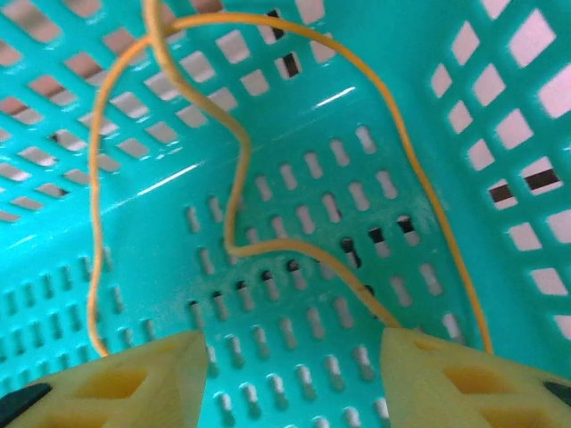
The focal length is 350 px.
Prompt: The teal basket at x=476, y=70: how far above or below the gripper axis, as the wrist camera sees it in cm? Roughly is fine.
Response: 7 centimeters up

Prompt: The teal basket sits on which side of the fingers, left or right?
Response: right

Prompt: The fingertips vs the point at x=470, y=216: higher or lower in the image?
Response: lower

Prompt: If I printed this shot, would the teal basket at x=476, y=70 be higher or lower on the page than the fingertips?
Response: higher

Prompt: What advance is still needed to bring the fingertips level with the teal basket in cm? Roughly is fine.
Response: 3 centimeters

